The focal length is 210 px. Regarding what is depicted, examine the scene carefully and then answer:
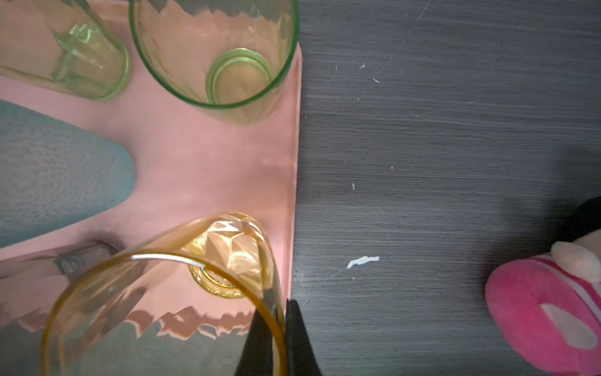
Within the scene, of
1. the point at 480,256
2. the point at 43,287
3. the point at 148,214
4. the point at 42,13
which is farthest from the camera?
the point at 480,256

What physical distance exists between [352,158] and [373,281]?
120 mm

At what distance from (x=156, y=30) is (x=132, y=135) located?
0.359 feet

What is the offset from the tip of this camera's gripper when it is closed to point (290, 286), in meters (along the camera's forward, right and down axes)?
(0.117, 0.004, 0.041)

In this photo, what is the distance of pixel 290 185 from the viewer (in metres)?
0.20

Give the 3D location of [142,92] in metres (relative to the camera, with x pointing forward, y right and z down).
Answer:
(0.191, -0.132, -0.083)

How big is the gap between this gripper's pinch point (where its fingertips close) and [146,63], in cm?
12.9

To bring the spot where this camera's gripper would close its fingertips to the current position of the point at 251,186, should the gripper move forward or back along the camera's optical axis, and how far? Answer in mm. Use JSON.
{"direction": "forward", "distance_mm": 107}

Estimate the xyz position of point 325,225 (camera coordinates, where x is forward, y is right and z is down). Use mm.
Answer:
(210, 38, 34)

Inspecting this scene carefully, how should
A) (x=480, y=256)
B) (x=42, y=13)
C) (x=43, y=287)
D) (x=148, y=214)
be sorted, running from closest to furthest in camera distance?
(x=42, y=13) < (x=43, y=287) < (x=148, y=214) < (x=480, y=256)

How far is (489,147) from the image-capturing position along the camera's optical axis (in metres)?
0.21

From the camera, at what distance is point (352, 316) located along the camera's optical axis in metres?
0.22

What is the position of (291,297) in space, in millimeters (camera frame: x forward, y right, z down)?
(213, 4, 103)

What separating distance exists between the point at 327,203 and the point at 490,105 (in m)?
0.19

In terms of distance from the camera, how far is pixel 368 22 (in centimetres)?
20.0

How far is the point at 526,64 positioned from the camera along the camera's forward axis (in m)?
0.21

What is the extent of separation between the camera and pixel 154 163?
19.5 centimetres

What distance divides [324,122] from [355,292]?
0.16m

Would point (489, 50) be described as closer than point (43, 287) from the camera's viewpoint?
No

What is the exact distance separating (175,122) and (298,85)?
0.12m

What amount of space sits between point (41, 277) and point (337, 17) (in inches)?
11.83

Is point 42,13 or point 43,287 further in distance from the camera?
point 43,287

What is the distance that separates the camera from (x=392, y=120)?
0.679 ft

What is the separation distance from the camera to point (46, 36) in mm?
117

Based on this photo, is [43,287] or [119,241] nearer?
[43,287]

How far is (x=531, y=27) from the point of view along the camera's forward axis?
0.21m

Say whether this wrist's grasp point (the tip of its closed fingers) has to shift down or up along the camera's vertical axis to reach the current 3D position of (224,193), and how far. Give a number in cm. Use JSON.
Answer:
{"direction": "up", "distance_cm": 4.7}
